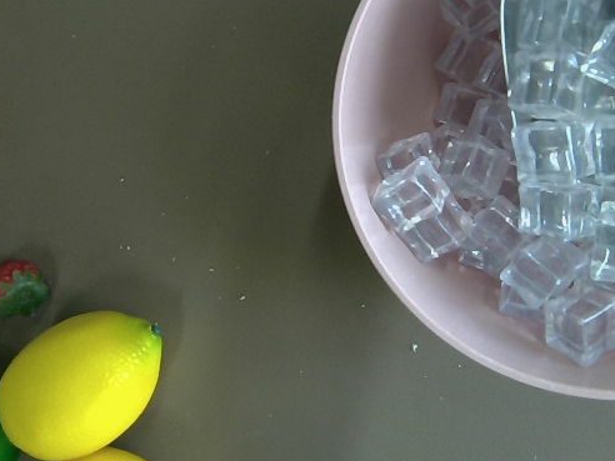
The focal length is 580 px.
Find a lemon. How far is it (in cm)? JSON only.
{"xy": [81, 381], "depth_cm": 28.2}
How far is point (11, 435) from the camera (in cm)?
28.2
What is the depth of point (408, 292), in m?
0.220
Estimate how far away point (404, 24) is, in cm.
24.7
